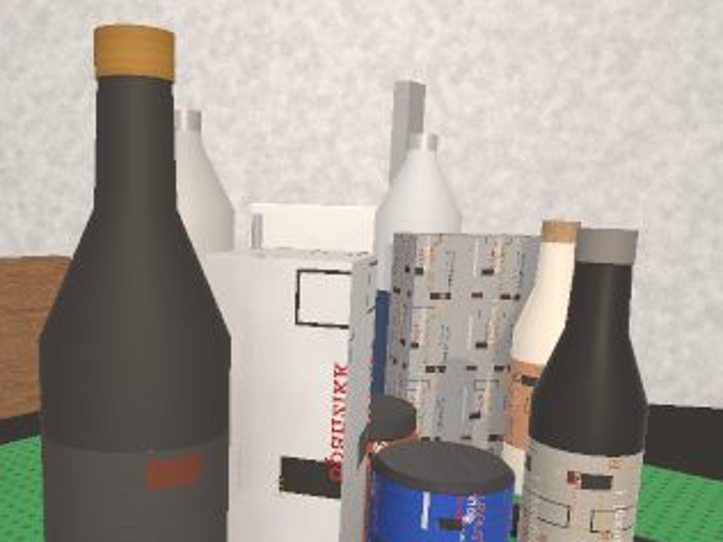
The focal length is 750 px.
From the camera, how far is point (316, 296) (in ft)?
1.06

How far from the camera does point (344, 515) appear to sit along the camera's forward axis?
1.118ft

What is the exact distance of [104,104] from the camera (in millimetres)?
271

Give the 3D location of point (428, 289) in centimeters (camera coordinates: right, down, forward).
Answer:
(5.9, 1.8, 67.9)

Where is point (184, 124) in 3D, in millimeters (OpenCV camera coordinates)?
(-142, -117, 598)

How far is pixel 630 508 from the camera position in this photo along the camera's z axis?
41.1cm

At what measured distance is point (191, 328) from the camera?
26.8 cm

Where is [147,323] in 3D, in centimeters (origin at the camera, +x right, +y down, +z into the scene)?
(-7.6, 1.9, 25.9)

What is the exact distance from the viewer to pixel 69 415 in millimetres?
257

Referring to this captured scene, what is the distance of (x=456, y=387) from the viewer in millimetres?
696

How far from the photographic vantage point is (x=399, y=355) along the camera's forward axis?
0.71 m

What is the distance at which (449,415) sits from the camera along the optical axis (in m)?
0.70
